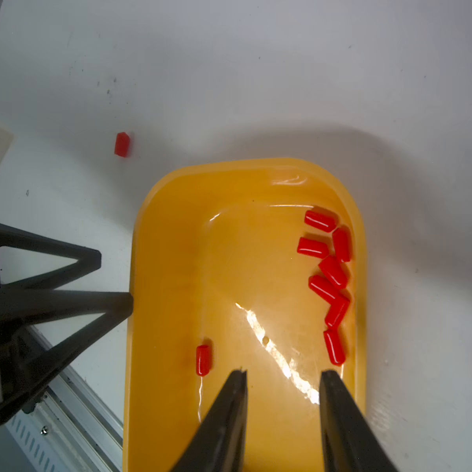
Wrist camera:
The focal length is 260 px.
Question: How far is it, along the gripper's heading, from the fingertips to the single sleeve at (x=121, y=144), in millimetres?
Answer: 226 mm

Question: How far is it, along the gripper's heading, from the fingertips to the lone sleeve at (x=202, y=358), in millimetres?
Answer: 98 mm

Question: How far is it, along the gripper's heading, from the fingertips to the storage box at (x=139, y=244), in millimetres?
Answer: 106 mm

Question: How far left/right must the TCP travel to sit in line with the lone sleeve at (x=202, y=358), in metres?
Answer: left 0.064 m

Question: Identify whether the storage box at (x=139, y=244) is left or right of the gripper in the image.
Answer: left

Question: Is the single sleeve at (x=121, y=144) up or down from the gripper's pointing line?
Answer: up

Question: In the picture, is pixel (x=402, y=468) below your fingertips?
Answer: yes

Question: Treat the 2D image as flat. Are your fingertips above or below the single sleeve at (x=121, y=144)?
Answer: below

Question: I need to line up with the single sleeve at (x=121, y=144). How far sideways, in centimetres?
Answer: left 16.4 cm

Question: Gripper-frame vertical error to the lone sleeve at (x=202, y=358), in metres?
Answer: down 0.104 m

